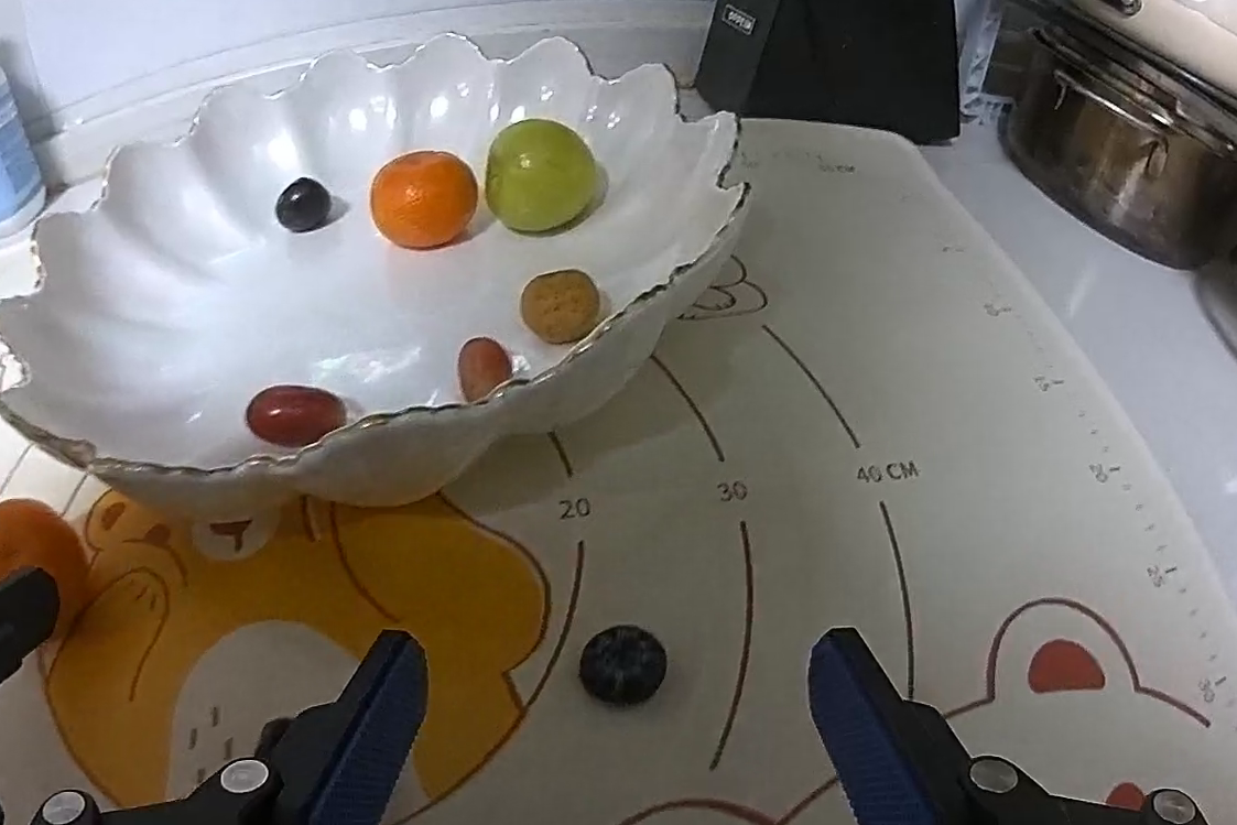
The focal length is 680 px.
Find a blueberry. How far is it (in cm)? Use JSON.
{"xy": [625, 662], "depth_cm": 15.9}
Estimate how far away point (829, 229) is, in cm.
31.1
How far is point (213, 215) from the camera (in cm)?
27.2
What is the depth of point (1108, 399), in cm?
24.7
